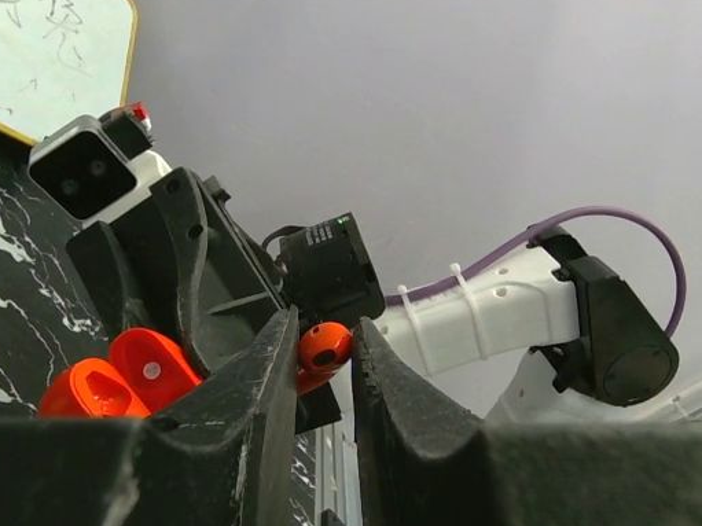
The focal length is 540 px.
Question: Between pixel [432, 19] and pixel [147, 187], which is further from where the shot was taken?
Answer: Pixel [432, 19] is the farther one.

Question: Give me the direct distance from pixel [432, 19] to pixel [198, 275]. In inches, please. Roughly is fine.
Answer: roughly 21 inches

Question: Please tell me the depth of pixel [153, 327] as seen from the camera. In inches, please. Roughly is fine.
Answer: It's roughly 9 inches from the lens.

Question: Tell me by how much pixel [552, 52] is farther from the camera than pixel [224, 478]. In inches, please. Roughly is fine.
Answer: About 23 inches.

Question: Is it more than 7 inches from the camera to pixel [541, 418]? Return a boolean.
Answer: True

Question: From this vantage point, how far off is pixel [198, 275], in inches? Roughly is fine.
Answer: That's 9 inches.

